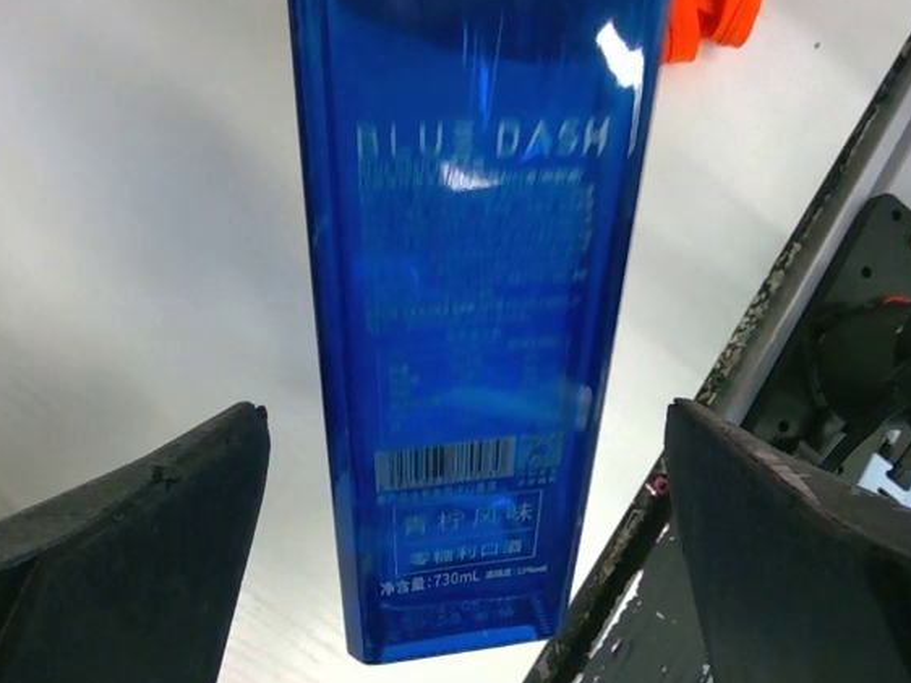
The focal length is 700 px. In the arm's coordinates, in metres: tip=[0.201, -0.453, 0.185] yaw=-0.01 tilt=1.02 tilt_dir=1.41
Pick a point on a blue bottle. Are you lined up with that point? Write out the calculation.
Blue bottle: pixel (479, 42)
Going straight down, the gripper lands at: (464, 417)
Gap right in the image ~ -0.010 m (as if seen from straight overhead; perspective puts the point's pixel right of the landing spot)
Gap up in the image ~ 0.055 m
Image right, in the arm's axes = (cos(yaw), sin(yaw)) = (cos(-0.01), sin(-0.01)) = (1.000, -0.010)
Image up, in the arm's axes = (-sin(yaw), cos(yaw)) = (0.010, 1.000)
Move = gap right * image right + gap up * image up = -0.010 * (1.000, -0.010) + 0.055 * (0.010, 1.000) = (-0.009, 0.055) m
Goal = tip + move = (0.201, -0.453) + (-0.009, 0.055) = (0.192, -0.398) m
Distance to move = sqrt((-0.009)**2 + 0.055**2) = 0.056 m
Lined up (within 0.02 m)? 0.056 >= 0.02, so no
